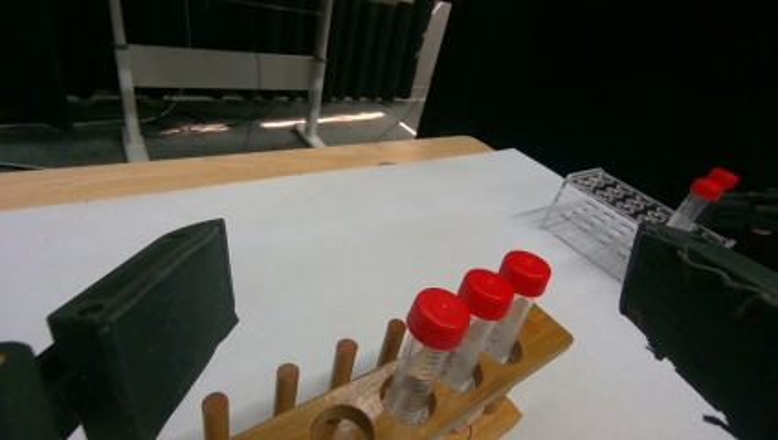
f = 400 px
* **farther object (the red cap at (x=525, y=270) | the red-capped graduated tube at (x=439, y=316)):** the red cap
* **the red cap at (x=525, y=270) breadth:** 19 millimeters
